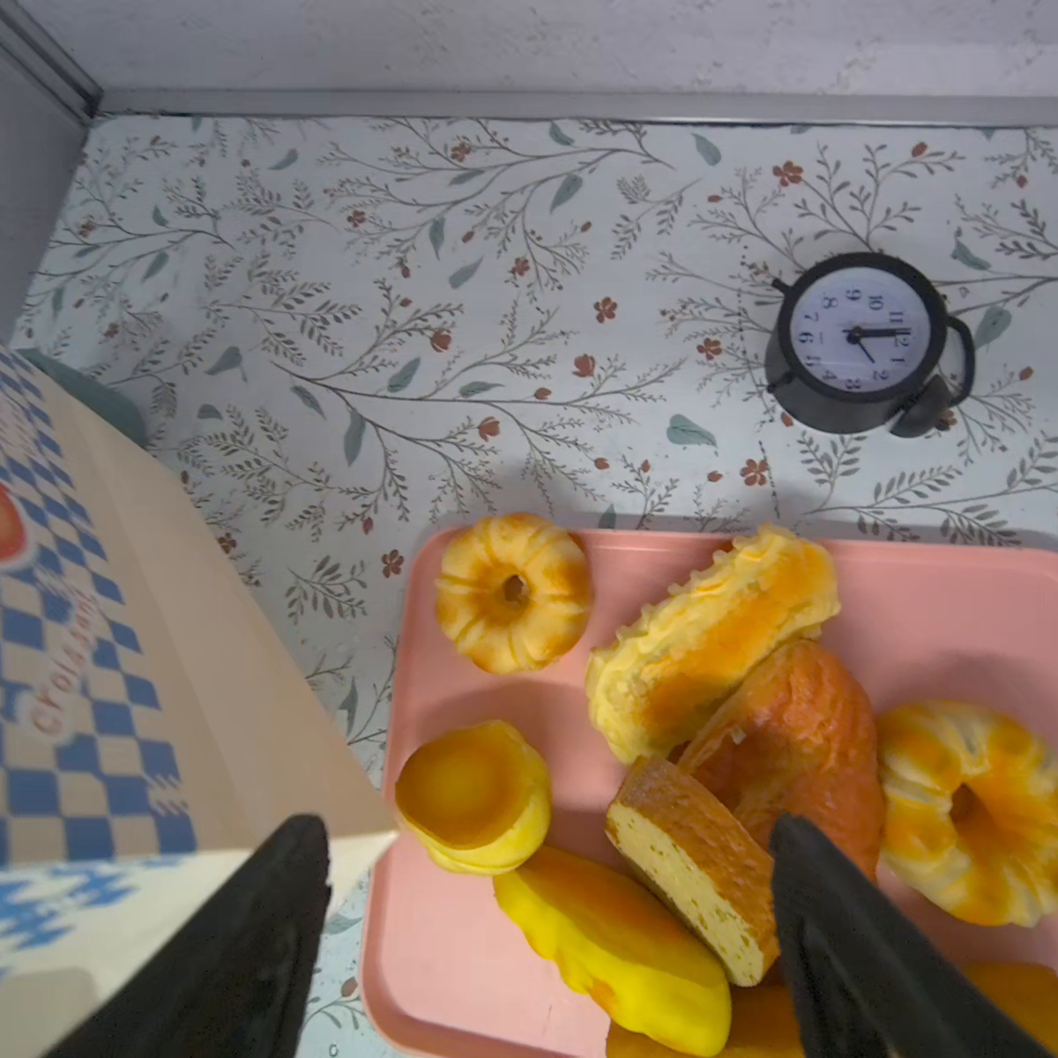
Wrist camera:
To bring the pink tray located at (988,626) to the slice located at (671,828), should the robot move it toward the left or the right side of the image? left
What horizontal direction, left or right, takes the yellow long loaf located at (764,597) to the pink tray located at (988,626) in this picture? right
The gripper's maximum opening is 30 millimeters. Is the yellow long loaf located at (764,597) narrow enough to go between the fingers? Return a boolean. false
